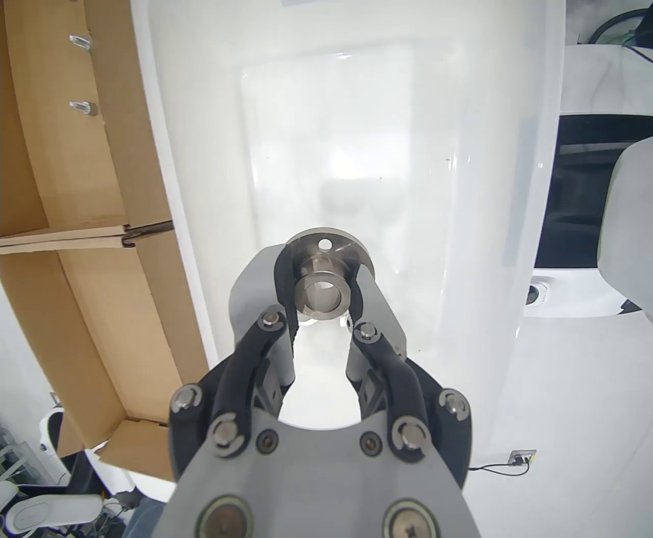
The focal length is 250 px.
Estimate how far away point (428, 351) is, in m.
0.249
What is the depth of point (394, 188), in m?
0.204
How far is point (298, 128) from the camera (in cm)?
20.1
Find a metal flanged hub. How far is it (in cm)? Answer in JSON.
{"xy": [327, 257], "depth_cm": 12.8}
